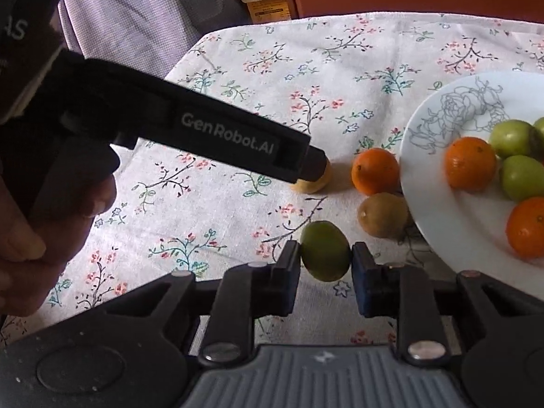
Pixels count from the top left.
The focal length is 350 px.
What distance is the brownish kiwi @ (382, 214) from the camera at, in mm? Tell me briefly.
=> In camera coordinates, the brownish kiwi @ (382, 214) has a depth of 185 mm.
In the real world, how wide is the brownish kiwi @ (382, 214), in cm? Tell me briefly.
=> The width of the brownish kiwi @ (382, 214) is 3 cm.
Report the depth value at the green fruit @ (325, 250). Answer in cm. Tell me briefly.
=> The range from the camera to the green fruit @ (325, 250) is 13 cm.
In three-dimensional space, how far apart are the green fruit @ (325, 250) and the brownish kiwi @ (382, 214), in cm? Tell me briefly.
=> The straight-line distance between the green fruit @ (325, 250) and the brownish kiwi @ (382, 214) is 6 cm.
